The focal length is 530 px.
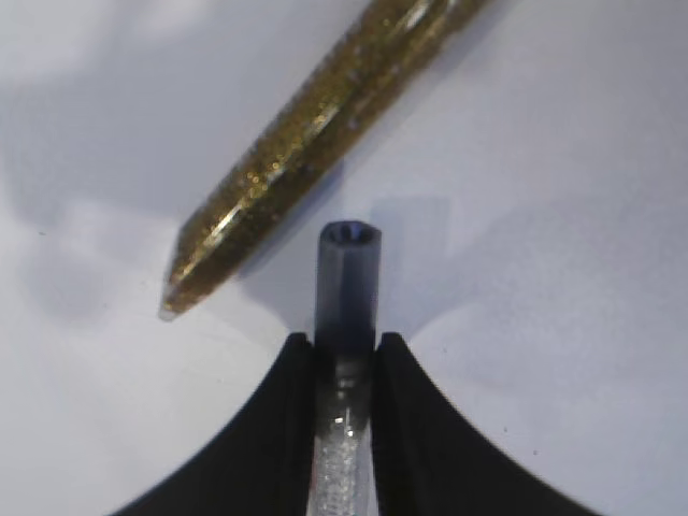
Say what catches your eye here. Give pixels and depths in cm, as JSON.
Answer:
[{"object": "gold glitter glue tube", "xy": [313, 135], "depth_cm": 9.0}, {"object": "silver glitter glue tube", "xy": [346, 323], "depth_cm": 10.3}]

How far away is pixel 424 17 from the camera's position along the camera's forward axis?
0.269 feet

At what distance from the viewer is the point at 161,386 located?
0.439ft

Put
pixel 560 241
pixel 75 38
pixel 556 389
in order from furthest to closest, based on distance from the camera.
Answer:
1. pixel 556 389
2. pixel 560 241
3. pixel 75 38

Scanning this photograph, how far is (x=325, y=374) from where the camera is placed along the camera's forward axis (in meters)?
0.108

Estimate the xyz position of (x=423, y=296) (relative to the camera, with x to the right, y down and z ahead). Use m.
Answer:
(0.018, 0.013, 0.122)

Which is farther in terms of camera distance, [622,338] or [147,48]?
[622,338]

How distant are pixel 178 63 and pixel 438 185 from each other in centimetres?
5.4

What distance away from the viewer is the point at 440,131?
10.2 centimetres

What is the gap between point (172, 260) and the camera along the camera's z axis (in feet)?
0.342

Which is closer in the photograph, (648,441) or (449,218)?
(449,218)

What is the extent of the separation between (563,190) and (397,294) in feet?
0.137

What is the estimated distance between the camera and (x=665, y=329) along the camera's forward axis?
127 mm

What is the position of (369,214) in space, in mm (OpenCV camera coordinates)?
(5, -5, 111)

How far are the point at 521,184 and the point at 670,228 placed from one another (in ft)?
0.116

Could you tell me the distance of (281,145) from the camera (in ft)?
0.300

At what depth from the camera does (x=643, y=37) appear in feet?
0.310

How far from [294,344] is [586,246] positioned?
6.7cm
